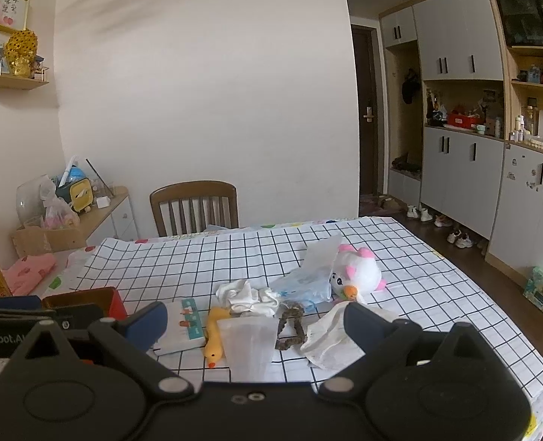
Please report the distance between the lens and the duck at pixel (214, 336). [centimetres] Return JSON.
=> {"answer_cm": 39.3}
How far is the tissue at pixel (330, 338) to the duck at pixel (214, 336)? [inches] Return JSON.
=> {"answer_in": 6.9}
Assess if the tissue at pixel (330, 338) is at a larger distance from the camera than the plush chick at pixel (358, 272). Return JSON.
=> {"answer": false}
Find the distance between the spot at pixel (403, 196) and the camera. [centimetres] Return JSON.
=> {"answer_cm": 299.8}
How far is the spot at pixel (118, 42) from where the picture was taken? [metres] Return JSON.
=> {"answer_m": 1.069}
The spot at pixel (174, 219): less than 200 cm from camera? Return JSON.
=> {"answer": true}
